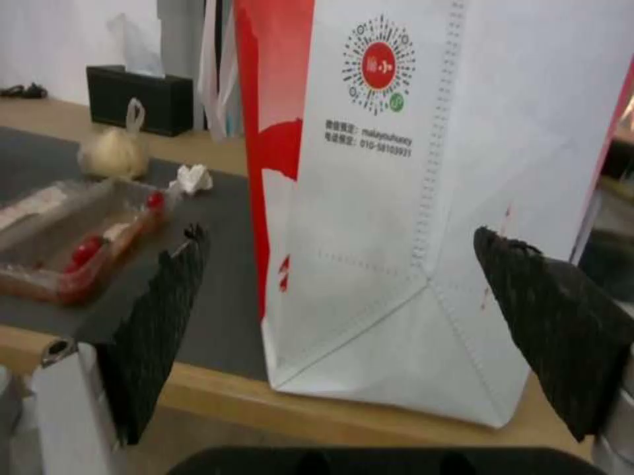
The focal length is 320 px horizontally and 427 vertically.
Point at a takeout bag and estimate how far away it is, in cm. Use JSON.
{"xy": [410, 124], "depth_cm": 19.8}
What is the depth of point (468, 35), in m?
0.186
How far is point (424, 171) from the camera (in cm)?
20.3
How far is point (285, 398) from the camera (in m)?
0.254
